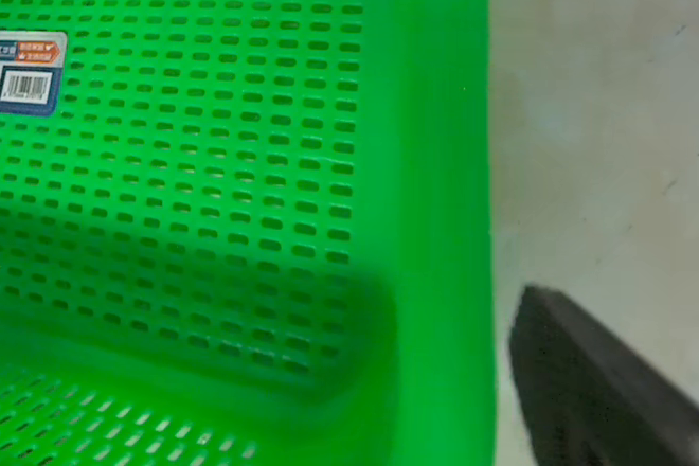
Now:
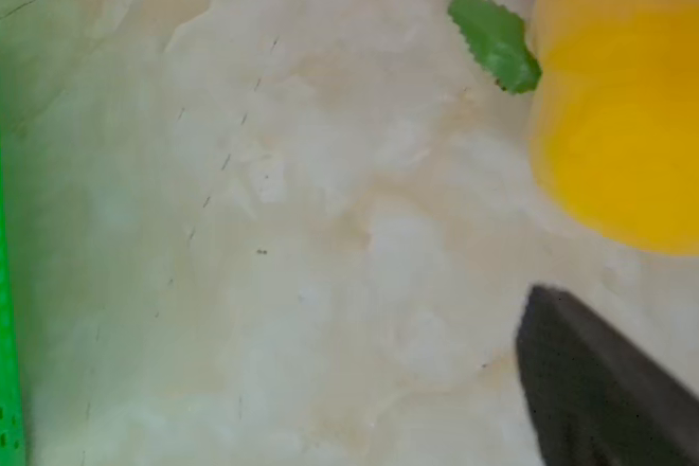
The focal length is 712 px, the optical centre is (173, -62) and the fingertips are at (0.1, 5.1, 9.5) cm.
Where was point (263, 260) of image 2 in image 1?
out of view
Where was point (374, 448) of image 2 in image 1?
out of view
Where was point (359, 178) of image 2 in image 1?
out of view
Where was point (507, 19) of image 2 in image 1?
out of view
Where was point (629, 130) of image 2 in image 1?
out of view
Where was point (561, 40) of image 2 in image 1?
out of view
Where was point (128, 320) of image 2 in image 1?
[552, 251]
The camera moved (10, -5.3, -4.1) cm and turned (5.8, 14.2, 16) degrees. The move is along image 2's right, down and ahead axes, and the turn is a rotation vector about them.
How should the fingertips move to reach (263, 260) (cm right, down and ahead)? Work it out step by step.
Match in image 1: out of view, so can't triangulate
Estimated depth ≈ 26.2 cm
Right of the camera ≈ 3.3 cm
Down from the camera ≈ 11.1 cm
Offset = (right, down, depth) − fingertips = (3.3, 11.1, 26.2) − (0.1, 5.1, 9.5) = (3.2, 6.0, 16.7) cm
Is that point where the fingertips would close? no
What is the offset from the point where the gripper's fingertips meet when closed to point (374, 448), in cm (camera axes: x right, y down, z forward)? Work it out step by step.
Match in image 1: out of view, so can't triangulate
Estimated depth ≈ 23.2 cm
Right of the camera ≈ 6.6 cm
Down from the camera ≈ 15.6 cm
Offset = (right, down, depth) − fingertips = (6.6, 15.6, 23.2) − (0.1, 5.1, 9.5) = (6.5, 10.5, 13.7) cm
Is that point where the fingertips would close? no
